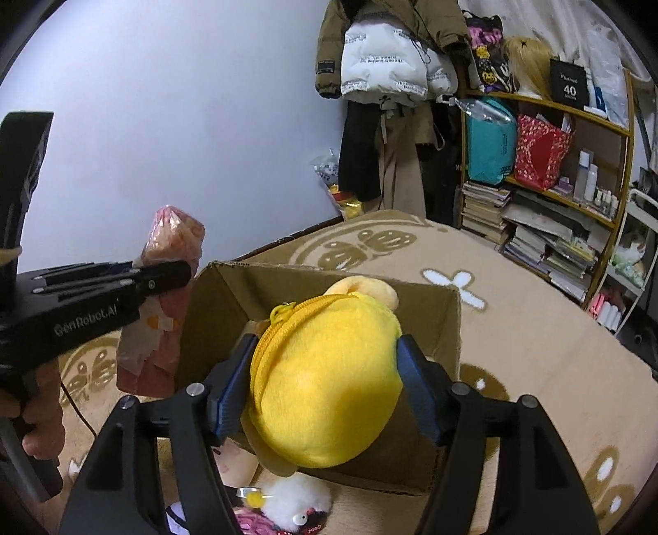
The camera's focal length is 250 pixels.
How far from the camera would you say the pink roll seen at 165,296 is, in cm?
About 14.5 cm
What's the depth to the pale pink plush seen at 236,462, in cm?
About 16.3 cm
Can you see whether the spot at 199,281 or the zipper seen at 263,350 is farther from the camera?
The spot at 199,281
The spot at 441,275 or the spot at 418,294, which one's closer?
The spot at 418,294
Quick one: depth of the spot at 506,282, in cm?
About 32.6 cm
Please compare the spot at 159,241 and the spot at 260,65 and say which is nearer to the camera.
The spot at 159,241
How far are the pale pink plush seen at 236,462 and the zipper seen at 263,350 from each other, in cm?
About 16.4 cm
